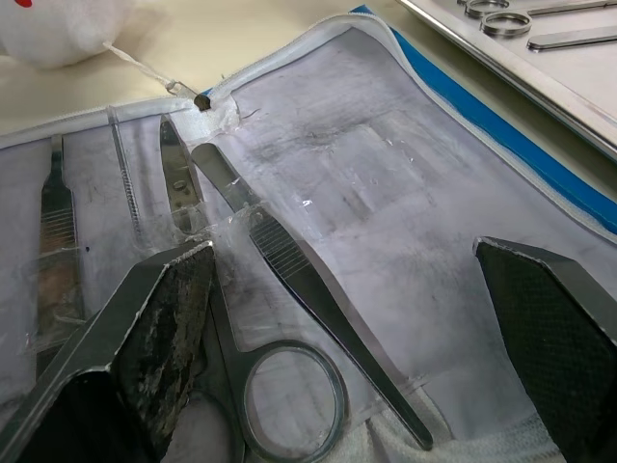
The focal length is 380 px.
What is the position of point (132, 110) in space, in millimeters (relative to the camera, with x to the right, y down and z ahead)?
(-74, -49, 158)

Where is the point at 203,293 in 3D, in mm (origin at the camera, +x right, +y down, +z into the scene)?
(-26, 17, 95)

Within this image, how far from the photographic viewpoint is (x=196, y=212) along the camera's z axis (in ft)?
0.400

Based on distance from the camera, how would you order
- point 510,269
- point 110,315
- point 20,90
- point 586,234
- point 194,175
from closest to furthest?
point 110,315
point 510,269
point 586,234
point 194,175
point 20,90

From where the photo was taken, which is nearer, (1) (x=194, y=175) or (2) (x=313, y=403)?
(2) (x=313, y=403)

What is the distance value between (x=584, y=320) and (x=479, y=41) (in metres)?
0.144

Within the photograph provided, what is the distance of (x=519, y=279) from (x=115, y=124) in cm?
15.2

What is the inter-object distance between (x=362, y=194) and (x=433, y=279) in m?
0.036

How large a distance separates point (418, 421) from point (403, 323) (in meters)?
0.023

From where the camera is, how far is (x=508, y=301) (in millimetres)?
84

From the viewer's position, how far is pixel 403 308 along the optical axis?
0.100 meters

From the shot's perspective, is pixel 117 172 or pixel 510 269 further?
pixel 117 172

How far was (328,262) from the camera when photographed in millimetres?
108

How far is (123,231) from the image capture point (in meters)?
0.119

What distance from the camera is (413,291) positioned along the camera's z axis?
10.2 cm

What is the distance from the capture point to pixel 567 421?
6.6 cm

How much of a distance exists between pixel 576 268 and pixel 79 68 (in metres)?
0.229

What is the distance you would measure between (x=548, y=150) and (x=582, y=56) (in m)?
0.093

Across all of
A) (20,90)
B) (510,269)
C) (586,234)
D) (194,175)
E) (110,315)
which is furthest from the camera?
(20,90)

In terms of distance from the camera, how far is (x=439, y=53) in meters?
0.181

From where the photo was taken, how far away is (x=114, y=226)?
0.123 m

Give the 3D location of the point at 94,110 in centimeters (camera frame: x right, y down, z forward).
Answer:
(-8.9, -4.8, 15.6)

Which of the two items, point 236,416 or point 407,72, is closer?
point 236,416
